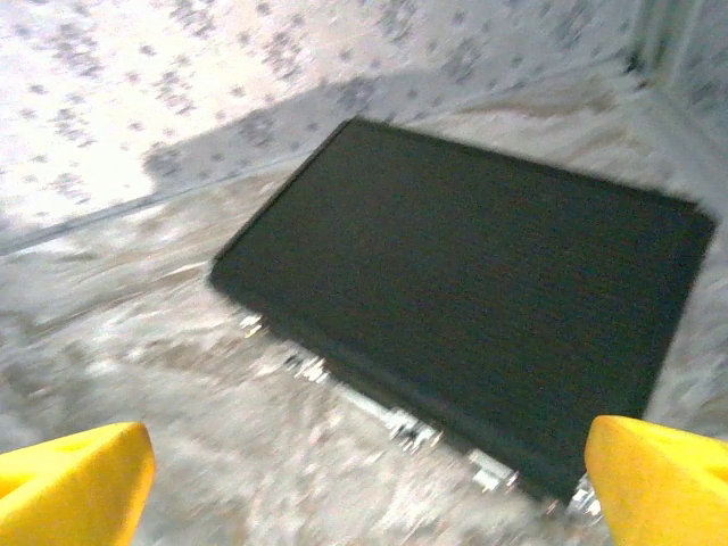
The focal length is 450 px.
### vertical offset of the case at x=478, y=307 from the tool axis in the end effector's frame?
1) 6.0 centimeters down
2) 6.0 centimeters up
1)

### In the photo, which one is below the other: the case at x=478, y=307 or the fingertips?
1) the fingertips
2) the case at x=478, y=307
1)

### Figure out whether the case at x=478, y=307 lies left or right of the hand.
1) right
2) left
1)

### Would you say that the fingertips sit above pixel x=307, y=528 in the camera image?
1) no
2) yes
2)

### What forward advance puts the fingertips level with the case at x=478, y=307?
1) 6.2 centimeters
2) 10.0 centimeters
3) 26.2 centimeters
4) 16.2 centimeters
4)

